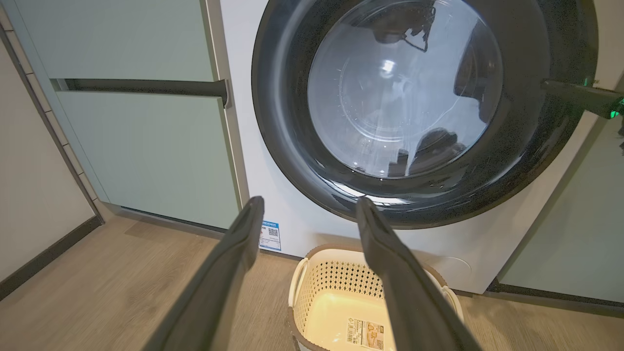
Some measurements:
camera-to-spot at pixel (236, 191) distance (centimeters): 60.1
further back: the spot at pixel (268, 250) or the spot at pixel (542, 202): spot at pixel (268, 250)
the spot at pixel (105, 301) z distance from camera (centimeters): 61.7
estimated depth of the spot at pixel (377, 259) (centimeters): 7.3
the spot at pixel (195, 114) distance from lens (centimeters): 50.6
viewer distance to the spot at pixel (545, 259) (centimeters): 46.3
